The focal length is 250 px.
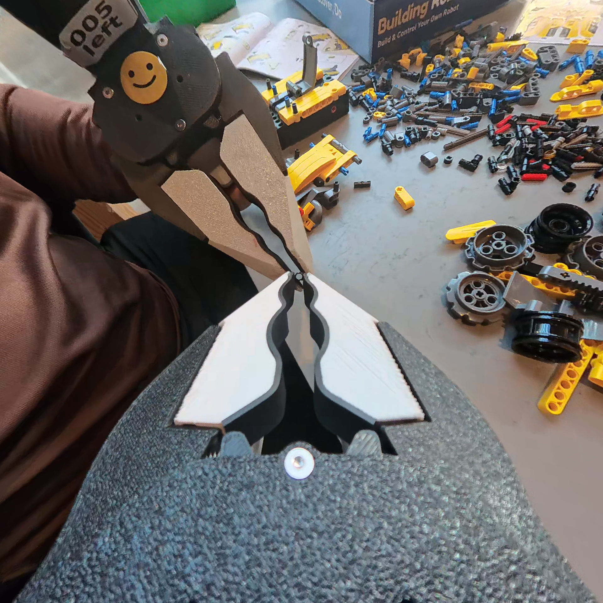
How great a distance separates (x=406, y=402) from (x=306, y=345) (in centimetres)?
13.1

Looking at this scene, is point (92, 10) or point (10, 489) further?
point (10, 489)

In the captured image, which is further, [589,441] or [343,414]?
[589,441]

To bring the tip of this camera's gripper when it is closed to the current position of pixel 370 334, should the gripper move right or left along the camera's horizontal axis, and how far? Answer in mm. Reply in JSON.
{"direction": "right", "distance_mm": 26}

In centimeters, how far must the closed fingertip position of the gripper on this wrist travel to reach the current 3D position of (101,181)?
28.0

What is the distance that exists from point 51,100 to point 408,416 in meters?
0.412

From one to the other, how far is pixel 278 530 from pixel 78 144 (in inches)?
14.21

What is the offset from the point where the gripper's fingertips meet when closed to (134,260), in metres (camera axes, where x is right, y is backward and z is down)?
(-0.268, -0.255, -0.052)

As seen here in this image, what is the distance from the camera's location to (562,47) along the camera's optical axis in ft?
0.897

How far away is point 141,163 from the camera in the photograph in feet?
0.474

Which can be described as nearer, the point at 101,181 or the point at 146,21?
the point at 146,21

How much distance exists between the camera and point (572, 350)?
0.455 feet

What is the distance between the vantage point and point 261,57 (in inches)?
14.67

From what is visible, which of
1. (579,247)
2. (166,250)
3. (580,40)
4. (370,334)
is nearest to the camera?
(370,334)

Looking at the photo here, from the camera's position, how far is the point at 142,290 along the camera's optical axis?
0.307 meters

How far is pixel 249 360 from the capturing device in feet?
0.264

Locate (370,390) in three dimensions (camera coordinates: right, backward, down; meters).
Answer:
(0.020, -0.072, 0.025)

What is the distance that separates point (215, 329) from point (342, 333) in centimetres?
4.7

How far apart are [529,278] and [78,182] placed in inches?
17.35

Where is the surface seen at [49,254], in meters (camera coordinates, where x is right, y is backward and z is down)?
(-0.235, -0.236, -0.044)

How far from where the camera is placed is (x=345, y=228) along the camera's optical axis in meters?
0.234

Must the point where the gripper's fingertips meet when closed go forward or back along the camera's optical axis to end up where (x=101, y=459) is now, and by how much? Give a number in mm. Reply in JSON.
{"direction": "back", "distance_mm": 97}

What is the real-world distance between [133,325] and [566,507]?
1.179ft

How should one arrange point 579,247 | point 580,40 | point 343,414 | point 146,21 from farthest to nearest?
point 580,40, point 579,247, point 146,21, point 343,414

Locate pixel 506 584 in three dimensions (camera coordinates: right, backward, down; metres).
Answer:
(0.031, -0.038, 0.042)

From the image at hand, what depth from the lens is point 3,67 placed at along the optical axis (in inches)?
100.17

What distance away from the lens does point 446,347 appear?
0.578ft
